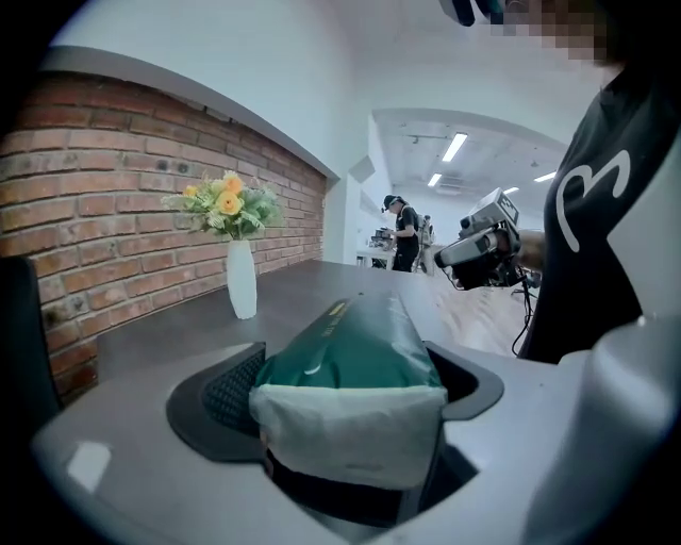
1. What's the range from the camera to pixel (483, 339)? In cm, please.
~139.9 centimeters.
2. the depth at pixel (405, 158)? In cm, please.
~356.5 centimeters.
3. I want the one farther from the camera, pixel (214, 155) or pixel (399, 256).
Pixel (399, 256).
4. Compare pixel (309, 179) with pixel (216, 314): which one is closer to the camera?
Pixel (216, 314).
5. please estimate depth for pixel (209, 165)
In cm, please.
~40.6 centimeters.
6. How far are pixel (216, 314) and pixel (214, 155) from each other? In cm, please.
~54.9 centimeters.
